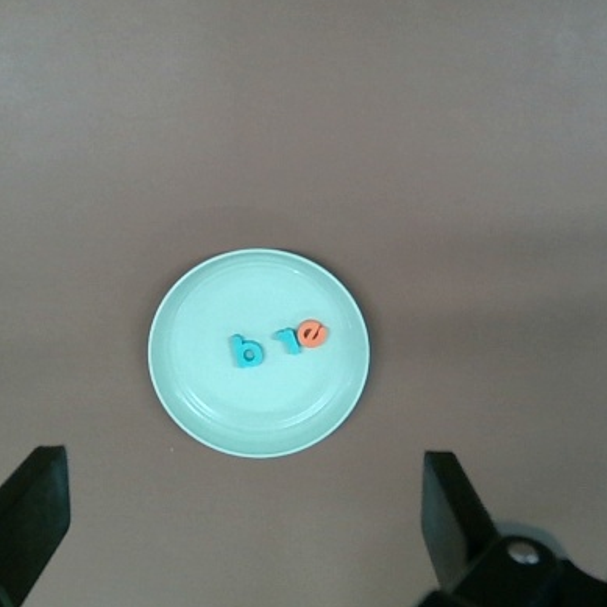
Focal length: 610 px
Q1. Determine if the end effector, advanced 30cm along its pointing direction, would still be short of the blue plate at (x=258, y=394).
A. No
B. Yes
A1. B

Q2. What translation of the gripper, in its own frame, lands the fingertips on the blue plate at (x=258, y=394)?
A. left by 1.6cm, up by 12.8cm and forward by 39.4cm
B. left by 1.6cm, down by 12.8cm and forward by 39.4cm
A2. B

